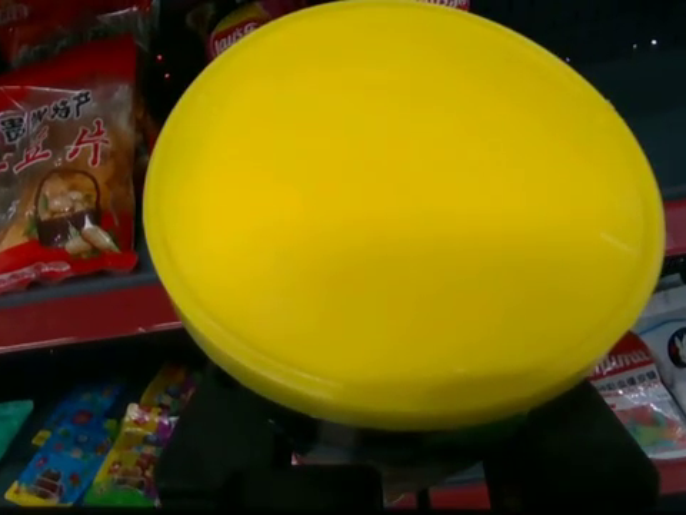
Input: Find the distance between pixel column 56, row 444 and the camera. A rough figure will do.
Output: 77cm
Input: the depth at pixel column 26, row 140? A rough figure will do.
Output: 47cm
Input: Judge whether pixel column 655, row 345 lies more than 100cm away from the camera.
Output: no
Input: Depth of pixel column 7, row 231 from the viewer? A rough figure will do.
Output: 43cm
